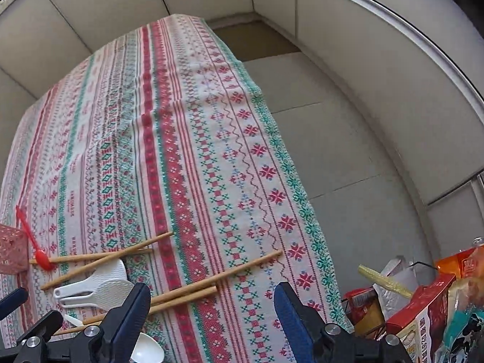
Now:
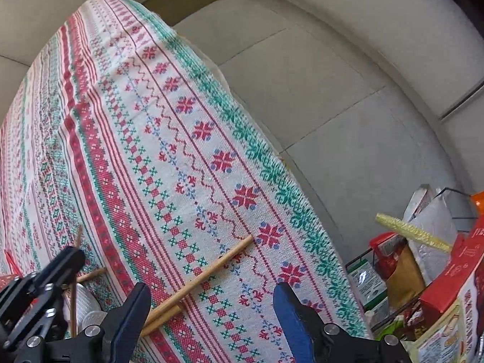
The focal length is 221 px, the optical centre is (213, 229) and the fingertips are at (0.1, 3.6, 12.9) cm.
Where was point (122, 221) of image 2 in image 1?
[184, 215]
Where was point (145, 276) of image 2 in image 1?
[191, 262]
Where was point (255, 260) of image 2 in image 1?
[283, 266]
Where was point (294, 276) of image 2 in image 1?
[307, 281]
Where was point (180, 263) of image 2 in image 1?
[227, 258]
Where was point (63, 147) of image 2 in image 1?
[134, 138]
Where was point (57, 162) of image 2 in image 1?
[123, 148]
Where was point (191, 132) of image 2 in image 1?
[259, 171]
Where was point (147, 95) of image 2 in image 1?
[229, 130]
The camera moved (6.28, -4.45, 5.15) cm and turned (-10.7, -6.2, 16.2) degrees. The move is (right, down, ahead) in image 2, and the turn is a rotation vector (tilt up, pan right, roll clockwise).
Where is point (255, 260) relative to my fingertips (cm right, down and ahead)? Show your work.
Match in image 1: (283, 266)
Lens distortion: small
Without the rotation = (283, 266) rotated by (10.7, 6.2, -16.2) degrees = (312, 200)
Disparity in y = 200 - 260 = -60 px
Pixels from centre = 200 - 229 = -29 px
Depth = (focal length × move down - pixels from centre × move ahead) / disparity = (221 × (-4.45) - (-29) × 5.15) / (-60) = (-983.45 - (-149.35)) / (-60) = -834.1 / (-60) = 13.9 cm
Right of the camera = (x - centre x) × depth / focal length = (255 - 213) × 13.9 / 221 = 2.6 cm
Down from the camera = (y - centre y) × depth / focal length = (260 - 229) × 13.9 / 221 = 1.9 cm
Offset = (right, down, depth) - fingertips = (2.6, 1.9, 13.9) - (0.1, 3.6, 12.9) = (2.5, -1.7, 1.0) cm
Is that point where the fingertips would close? maybe
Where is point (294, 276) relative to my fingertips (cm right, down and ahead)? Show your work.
Match in image 1: (307, 281)
Lens distortion: small
Without the rotation = (307, 281) rotated by (10.7, 6.2, -16.2) degrees = (340, 208)
Disparity in y = 208 - 276 = -68 px
Pixels from centre = 208 - 229 = -21 px
Depth = (focal length × move down - pixels from centre × move ahead) / disparity = (221 × (-4.45) - (-21) × 5.15) / (-68) = (-983.45 - (-108.15)) / (-68) = -875.3 / (-68) = 12.9 cm
Right of the camera ≈ 5.0 cm
Down from the camera ≈ 2.9 cm
Offset = (right, down, depth) - fingertips = (5.0, 2.9, 12.9) - (0.1, 3.6, 12.9) = (4.9, -0.7, 0.0) cm
Is that point where the fingertips would close? maybe
